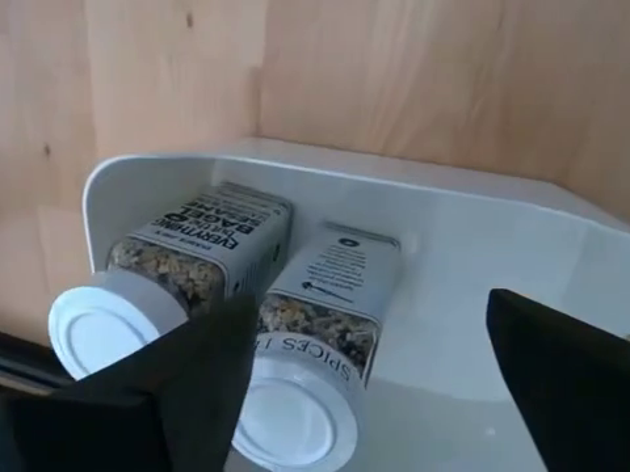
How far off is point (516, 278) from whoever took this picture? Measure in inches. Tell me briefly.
The depth is 7.8 inches.

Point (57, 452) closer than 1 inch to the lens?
Nope.

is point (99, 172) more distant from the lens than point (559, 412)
Yep.

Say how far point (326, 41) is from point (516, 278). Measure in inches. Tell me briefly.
Best guess: 5.5 inches.

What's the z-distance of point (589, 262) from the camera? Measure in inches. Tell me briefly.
About 7.4 inches from the camera.

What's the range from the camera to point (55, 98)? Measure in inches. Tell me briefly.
Point (55, 98) sits about 9.0 inches away.

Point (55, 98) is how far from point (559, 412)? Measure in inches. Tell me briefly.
They're about 10.3 inches apart.

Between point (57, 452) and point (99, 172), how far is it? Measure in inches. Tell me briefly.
About 4.5 inches, straight-line.

